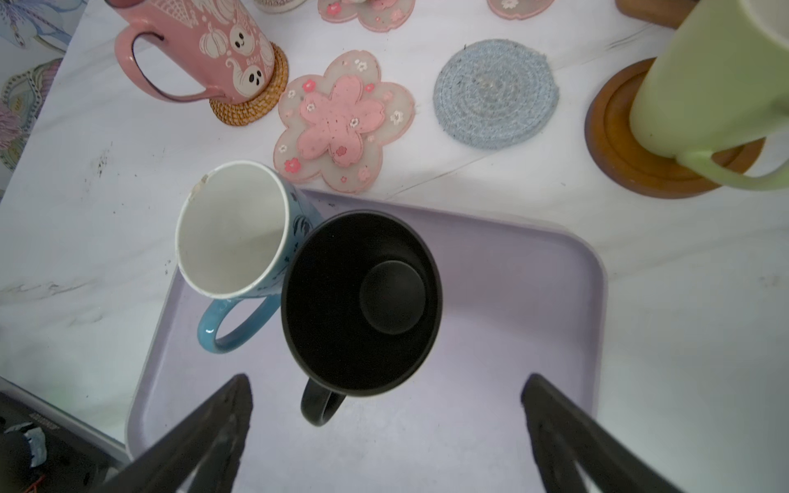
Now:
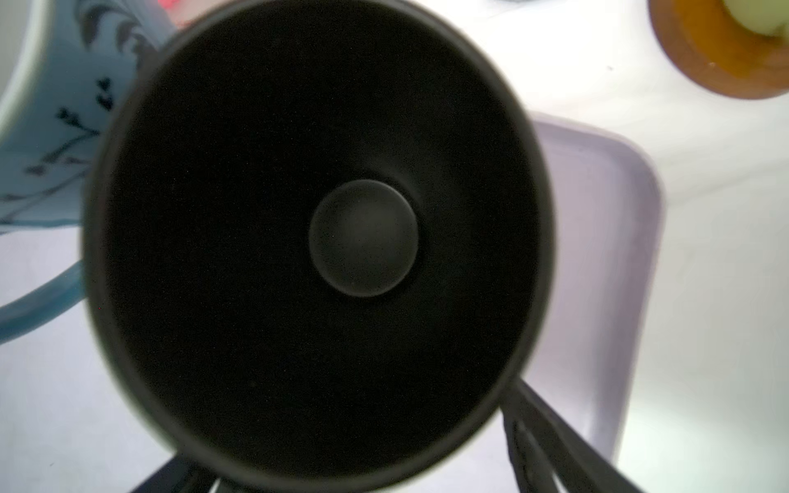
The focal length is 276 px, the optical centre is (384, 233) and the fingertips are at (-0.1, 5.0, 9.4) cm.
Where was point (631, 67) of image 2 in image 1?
[578, 182]
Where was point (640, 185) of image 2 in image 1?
[590, 264]
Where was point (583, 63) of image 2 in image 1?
[543, 182]
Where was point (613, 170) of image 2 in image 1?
[570, 253]
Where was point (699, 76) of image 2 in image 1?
[629, 185]
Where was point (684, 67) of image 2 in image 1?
[617, 180]
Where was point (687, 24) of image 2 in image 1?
[614, 154]
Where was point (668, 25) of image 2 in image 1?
[601, 154]
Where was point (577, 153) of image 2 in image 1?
[542, 242]
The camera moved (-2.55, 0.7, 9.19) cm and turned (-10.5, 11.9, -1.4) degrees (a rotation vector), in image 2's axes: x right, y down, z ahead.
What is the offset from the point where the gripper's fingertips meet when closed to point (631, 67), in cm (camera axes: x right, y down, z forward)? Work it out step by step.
In image 1: (578, 182)
Lens distortion: small
Without the rotation = (578, 182) rotated by (10.5, -11.9, 1.4) degrees = (511, 140)
Disparity in x = 511 - 631 = -120 px
Pixels from centre = 511 - 384 = 127 px
Depth = (focal length * move right - pixels from centre * move ahead) / disparity = (276 * (-2.55) - 127 * 9.19) / (-120) = (-703.8 - 1167.13) / (-120) = -1870.93 / (-120) = 15.6 cm
Right of the camera: about 14.1 cm
Down from the camera: about -8.8 cm
From the fingertips = (right, down, depth) - fingertips = (14.1, -8.8, 15.6) - (-0.1, 5.0, 9.4) = (14.2, -13.8, 6.2) cm
Would the fingertips close on that exact spot? no
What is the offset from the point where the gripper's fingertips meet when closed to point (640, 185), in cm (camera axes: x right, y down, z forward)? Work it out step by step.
In image 1: (590, 264)
Lens distortion: small
Without the rotation = (590, 264) rotated by (10.5, -11.9, 1.4) degrees = (511, 216)
Disparity in x = 511 - 640 = -129 px
Pixels from centre = 511 - 384 = 127 px
Depth = (focal length * move right - pixels from centre * move ahead) / disparity = (276 * (-2.55) - 127 * 9.19) / (-129) = (-703.8 - 1167.13) / (-129) = -1870.93 / (-129) = 14.5 cm
Right of the camera: about 13.5 cm
Down from the camera: about -2.3 cm
From the fingertips = (right, down, depth) - fingertips = (13.5, -2.3, 14.5) - (-0.1, 5.0, 9.4) = (13.6, -7.3, 5.1) cm
Would the fingertips close on that exact spot? no
